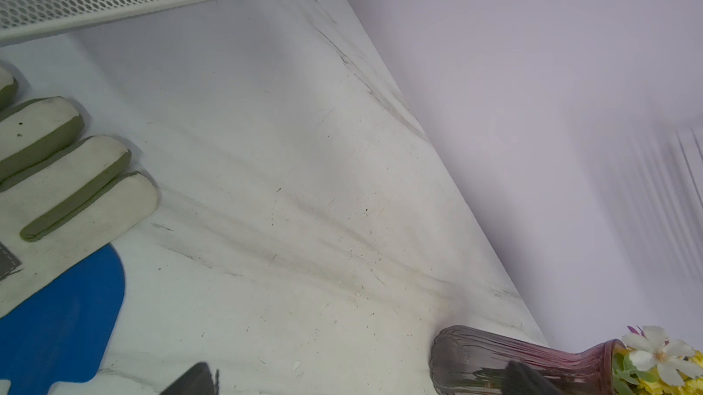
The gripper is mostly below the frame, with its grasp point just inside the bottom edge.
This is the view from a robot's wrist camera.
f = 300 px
Measured against the claw, the glove at <44, 193> lies left.
The gripper's remaining advance to be level with the glove at <44, 193> is 13.6 cm.
